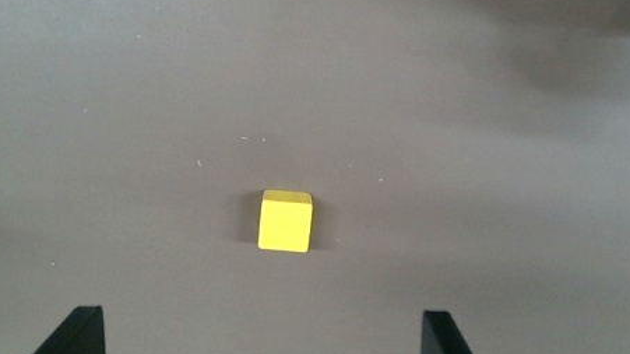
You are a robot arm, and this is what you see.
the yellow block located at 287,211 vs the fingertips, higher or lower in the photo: higher
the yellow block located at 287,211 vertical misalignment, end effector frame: 6.5 cm down
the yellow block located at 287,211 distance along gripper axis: 35.9 cm
